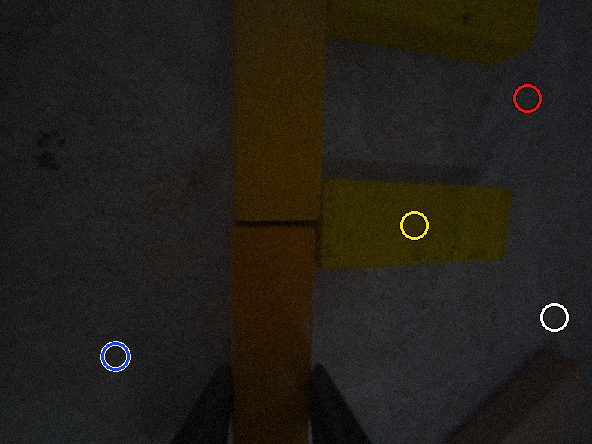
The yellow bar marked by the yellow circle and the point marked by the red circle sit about 3.6 in from each other.
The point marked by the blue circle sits 3.0 in from the camera.
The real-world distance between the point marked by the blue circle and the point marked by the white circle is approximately 8.7 in.
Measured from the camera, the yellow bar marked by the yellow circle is 3.9 in away.
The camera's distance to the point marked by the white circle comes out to 6.1 in.
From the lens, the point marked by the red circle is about 5.2 in away.
